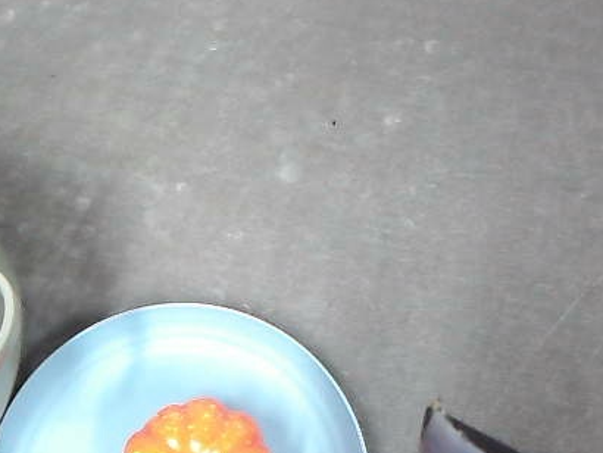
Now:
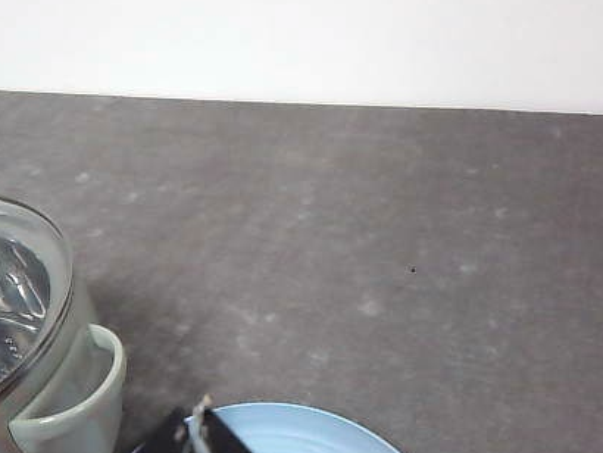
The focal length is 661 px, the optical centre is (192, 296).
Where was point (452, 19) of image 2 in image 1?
out of view
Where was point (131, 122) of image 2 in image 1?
out of view
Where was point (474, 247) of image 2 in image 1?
[400, 93]
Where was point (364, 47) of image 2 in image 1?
out of view
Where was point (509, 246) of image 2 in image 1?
[436, 91]
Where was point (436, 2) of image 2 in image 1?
out of view
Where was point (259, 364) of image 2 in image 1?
[170, 245]
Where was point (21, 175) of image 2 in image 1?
out of view
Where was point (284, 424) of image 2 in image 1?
[198, 323]
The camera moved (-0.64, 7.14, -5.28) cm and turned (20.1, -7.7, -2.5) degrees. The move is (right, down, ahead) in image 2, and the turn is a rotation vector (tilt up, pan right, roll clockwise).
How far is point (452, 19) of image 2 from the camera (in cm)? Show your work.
Match in image 1: out of view, so can't triangulate
Estimated depth ≈ 67.6 cm
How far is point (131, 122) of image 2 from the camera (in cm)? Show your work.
Match in image 1: out of view, so can't triangulate
Estimated depth ≈ 81.9 cm
